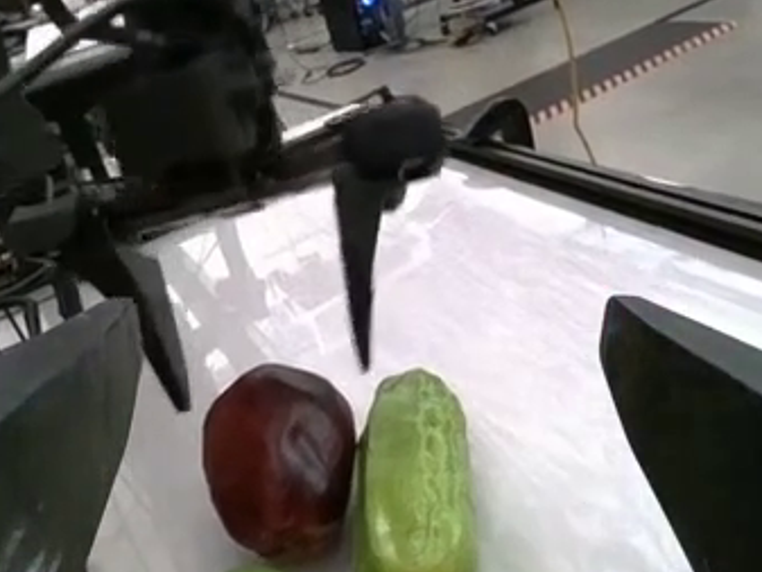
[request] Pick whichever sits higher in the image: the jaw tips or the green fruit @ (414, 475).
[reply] The jaw tips.
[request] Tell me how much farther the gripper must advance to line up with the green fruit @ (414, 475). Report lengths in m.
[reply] ~0.123 meters.
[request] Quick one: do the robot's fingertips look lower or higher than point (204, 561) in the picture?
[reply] Higher.
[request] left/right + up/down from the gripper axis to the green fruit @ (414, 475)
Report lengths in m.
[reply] Right by 0.030 meters and down by 0.132 meters.
